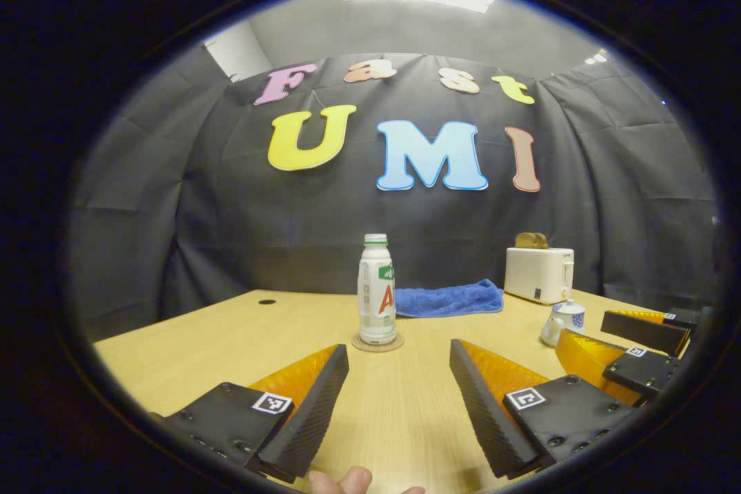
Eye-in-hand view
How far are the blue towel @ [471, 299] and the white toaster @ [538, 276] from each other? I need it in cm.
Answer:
approx 22.1 centimetres
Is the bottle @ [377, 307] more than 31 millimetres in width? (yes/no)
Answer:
Yes.
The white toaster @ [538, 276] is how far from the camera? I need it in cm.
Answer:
Its depth is about 54.3 centimetres.
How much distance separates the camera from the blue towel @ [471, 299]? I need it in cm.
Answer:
The camera is 56.3 centimetres from the blue towel @ [471, 299].
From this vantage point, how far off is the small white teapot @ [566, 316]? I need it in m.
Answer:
That's 0.261 metres.
